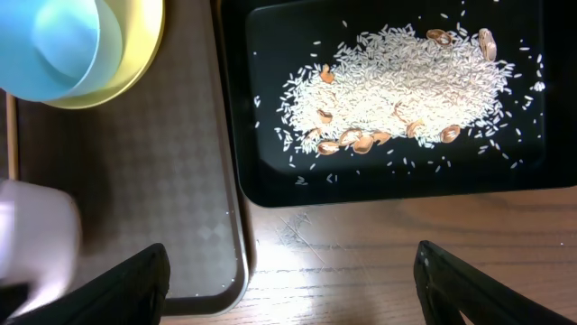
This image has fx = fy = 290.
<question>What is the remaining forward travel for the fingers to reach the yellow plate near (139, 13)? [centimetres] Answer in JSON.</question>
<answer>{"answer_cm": 23}</answer>
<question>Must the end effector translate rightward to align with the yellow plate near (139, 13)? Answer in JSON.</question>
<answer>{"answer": false}</answer>
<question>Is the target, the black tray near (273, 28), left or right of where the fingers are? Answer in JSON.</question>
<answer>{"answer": "left"}</answer>
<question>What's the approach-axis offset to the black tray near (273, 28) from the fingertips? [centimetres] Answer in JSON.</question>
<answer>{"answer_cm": 22}</answer>
